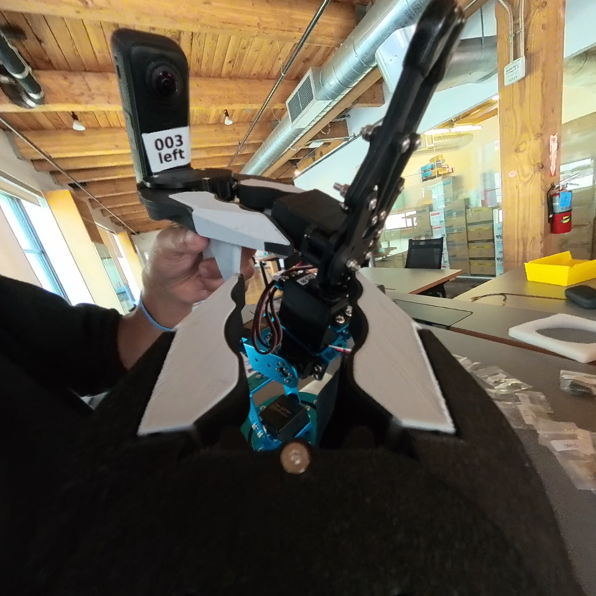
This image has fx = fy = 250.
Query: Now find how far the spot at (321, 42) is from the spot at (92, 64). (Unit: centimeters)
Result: 233.3
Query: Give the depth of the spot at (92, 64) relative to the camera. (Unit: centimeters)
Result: 253.5
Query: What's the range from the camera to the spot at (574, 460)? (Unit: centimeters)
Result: 25.1
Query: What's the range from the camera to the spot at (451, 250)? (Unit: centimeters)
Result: 425.8
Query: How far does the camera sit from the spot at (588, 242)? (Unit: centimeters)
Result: 286.9
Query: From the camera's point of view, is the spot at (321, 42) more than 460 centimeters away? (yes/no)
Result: No.
